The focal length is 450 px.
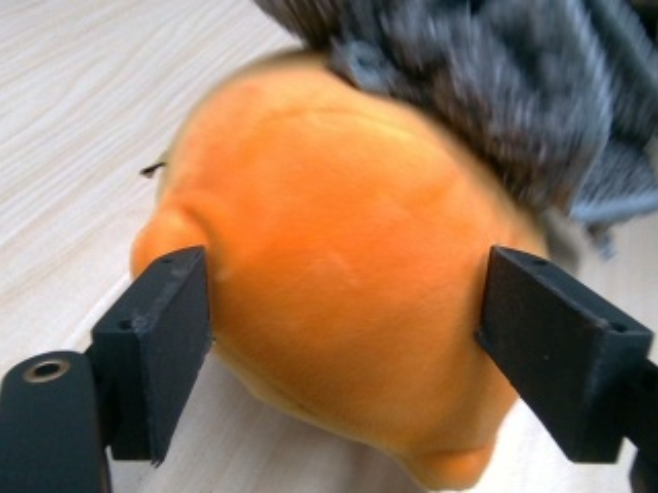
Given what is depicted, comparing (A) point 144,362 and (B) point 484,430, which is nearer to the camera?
(A) point 144,362

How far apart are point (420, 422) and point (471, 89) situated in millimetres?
78

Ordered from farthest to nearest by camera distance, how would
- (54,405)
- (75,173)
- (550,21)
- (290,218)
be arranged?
(75,173) > (550,21) > (290,218) > (54,405)

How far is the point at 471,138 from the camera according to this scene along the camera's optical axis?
107 mm

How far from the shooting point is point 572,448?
2.79 inches

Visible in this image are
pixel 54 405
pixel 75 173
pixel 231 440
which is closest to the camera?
pixel 54 405

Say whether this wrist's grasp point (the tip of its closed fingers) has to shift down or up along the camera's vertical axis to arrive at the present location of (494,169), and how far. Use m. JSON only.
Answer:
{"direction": "up", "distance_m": 0.025}

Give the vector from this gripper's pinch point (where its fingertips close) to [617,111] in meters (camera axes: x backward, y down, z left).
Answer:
(-0.016, -0.046, -0.078)

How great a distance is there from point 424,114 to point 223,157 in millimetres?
46

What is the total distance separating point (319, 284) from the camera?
0.09 meters

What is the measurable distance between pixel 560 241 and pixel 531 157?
0.13 m

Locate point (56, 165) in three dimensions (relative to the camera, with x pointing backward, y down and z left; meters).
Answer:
(-0.233, -0.044, 0.147)

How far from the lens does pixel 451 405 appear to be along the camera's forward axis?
0.306ft

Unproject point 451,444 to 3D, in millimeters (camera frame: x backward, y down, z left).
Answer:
(-96, 42, -26)

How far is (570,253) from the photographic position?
221 mm

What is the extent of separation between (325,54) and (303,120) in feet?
0.08

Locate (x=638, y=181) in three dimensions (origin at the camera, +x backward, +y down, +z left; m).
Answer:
(-0.137, -0.019, -0.092)

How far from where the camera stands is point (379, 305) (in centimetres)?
8.6

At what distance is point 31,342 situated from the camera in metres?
0.17

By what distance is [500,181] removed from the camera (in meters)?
0.11

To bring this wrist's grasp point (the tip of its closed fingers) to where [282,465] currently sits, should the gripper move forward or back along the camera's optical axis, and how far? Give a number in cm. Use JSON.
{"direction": "forward", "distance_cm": 3.3}

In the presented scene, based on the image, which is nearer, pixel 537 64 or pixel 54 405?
pixel 54 405

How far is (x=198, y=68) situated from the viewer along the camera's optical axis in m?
0.31

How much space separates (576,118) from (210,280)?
0.310 ft

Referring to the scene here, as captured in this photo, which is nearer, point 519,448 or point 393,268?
point 393,268

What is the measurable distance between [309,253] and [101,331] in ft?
0.12

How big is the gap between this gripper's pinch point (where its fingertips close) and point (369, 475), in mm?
77
